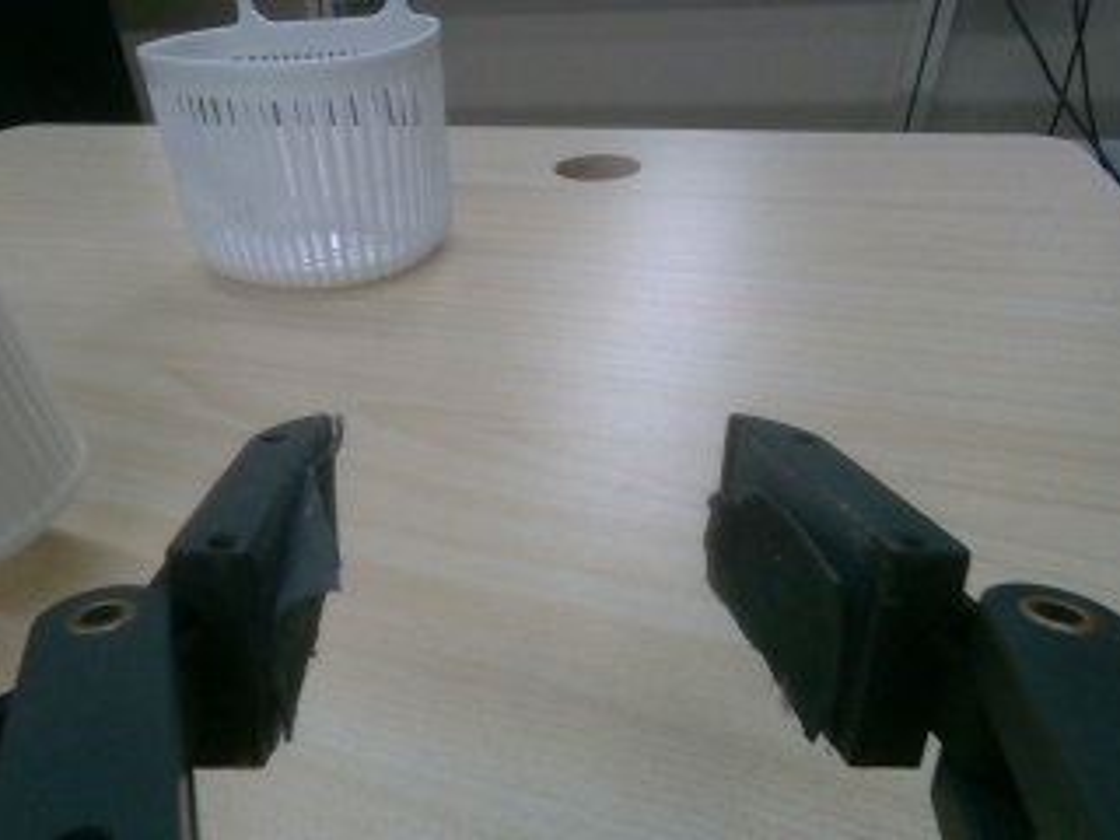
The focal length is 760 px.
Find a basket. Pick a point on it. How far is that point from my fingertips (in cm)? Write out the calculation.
Where the fingertips would meet: at (517, 464), depth: about 11.2 cm
Basket: at (295, 99), depth: about 27.9 cm
Forward = object depth - fingertip depth = 27.9 - 11.2 = 16.7 cm
Right of the fingertips: about -6.8 cm
Down from the fingertips: about -12.4 cm
Straight-line distance = sqrt(forward^2 + right^2 + down^2) = sqrt(16.7^2 + (-6.8)^2 + (-12.4)^2) = 21.9 cm
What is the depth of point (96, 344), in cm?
31.3
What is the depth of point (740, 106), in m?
1.510
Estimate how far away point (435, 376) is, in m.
0.273
